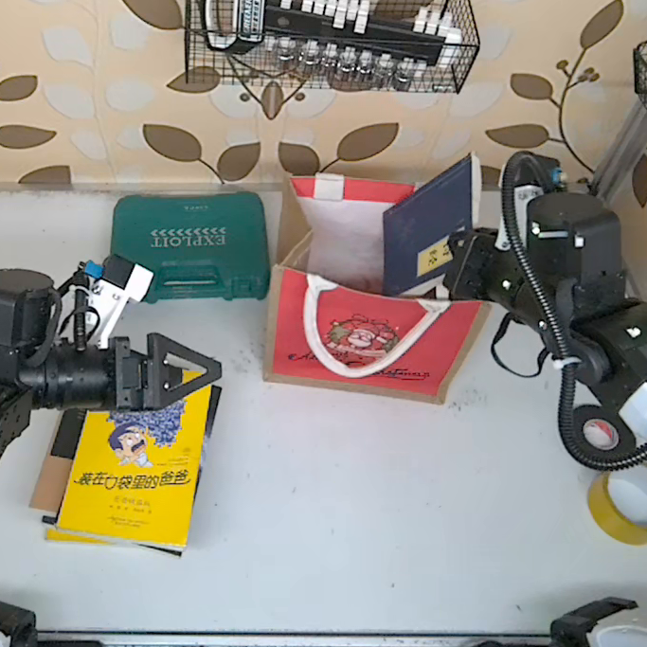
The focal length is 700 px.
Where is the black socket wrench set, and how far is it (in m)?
(325, 26), 0.844 m
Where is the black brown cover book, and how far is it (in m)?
(46, 494), 0.792 m
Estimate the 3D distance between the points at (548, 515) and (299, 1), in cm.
69.9
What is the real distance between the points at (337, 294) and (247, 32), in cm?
35.8
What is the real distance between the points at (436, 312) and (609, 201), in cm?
65.6
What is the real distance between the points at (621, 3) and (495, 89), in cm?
19.9
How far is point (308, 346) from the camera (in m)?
0.855
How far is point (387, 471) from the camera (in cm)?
90.7
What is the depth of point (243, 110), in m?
1.129
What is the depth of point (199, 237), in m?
1.081
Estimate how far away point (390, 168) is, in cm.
120.9
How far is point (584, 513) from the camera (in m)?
0.867
